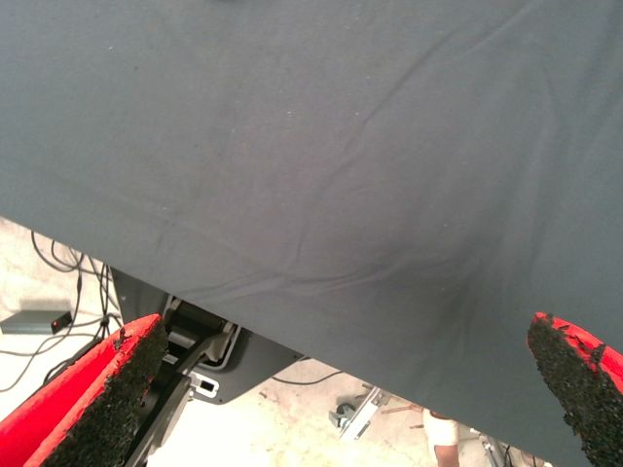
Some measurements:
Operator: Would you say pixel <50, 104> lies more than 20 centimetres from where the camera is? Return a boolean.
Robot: True
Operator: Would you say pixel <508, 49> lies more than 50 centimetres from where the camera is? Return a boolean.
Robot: False
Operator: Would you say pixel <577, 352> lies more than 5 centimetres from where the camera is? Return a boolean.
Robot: True
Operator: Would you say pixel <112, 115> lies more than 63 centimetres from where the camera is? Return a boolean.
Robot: False
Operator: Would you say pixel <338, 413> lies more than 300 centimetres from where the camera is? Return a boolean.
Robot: False
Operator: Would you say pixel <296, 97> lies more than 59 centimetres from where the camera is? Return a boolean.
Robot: False
